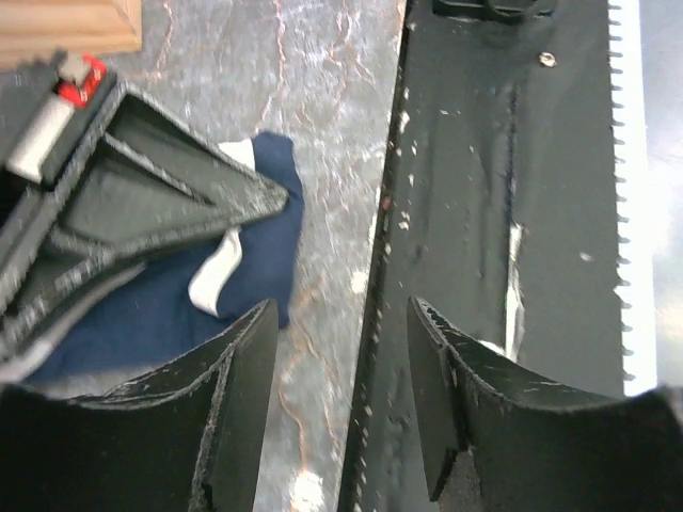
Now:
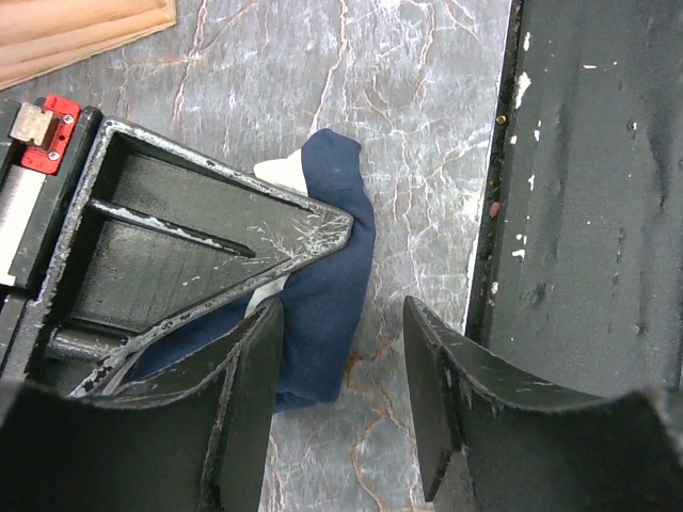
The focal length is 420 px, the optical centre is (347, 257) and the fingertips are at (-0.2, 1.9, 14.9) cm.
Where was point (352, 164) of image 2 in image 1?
[288, 153]
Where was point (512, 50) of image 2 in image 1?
[397, 98]
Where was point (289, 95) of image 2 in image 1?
[237, 111]
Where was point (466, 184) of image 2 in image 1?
[368, 179]
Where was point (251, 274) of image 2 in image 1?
[211, 218]
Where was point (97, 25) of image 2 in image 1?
[79, 37]
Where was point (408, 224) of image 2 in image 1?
[326, 206]
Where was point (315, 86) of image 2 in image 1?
[258, 107]
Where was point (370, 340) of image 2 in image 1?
[296, 291]
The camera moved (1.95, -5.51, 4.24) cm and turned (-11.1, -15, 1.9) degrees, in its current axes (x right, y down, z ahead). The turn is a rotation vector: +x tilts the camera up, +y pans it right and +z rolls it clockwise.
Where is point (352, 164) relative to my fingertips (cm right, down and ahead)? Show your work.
Match in image 1: (288, 153)
Lens distortion: small
With the camera's turn undone = (288, 153) rotated by (11.1, 15, -1.9) degrees = (394, 62)
Parallax in y = 62 − 164 = -102 px
Pixels from centre = 62 − 257 = -195 px
Depth = (focal length × move down − pixels from centre × move ahead) ÷ parallax = (420 × (-5.51) − (-195) × 4.24) ÷ (-102) = (-2314.2 − (-826.8)) ÷ (-102) = -1487.4 ÷ (-102) = 14.6 cm
Right of the camera = (x − centre x) × depth ÷ focal length = (352 − 347) × 14.6 ÷ 420 = 0.2 cm
Down from the camera = (y − centre y) × depth ÷ focal length = (164 − 257) × 14.6 ÷ 420 = -3.2 cm
Offset = (right, down, depth) − fingertips = (0.2, -3.2, 14.6) − (-0.2, 1.9, 14.9) = (0.4, -5.1, -0.3) cm
Would closing now pinch that exact spot? no
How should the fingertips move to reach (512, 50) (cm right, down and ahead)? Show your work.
Match in image 1: (397, 98)
Lens distortion: small
With the camera's turn undone = (397, 98) rotated by (11.1, 15, -1.9) degrees = (519, -24)
Parallax in y = -24 − 50 = -74 px
Pixels from centre = -24 − 257 = -281 px
Depth = (focal length × move down − pixels from centre × move ahead) ÷ parallax = (420 × (-5.51) − (-281) × 4.24) ÷ (-74) = (-2314.2 − (-1191.44)) ÷ (-74) = -1122.76 ÷ (-74) = 15.2 cm
Right of the camera = (x − centre x) × depth ÷ focal length = (512 − 347) × 15.2 ÷ 420 = 6.0 cm
Down from the camera = (y − centre y) × depth ÷ focal length = (50 − 257) × 15.2 ÷ 420 = -7.5 cm
Offset = (right, down, depth) − fingertips = (6.0, -7.5, 15.2) − (-0.2, 1.9, 14.9) = (6.2, -9.4, 0.3) cm
Would closing now pinch that exact spot? no
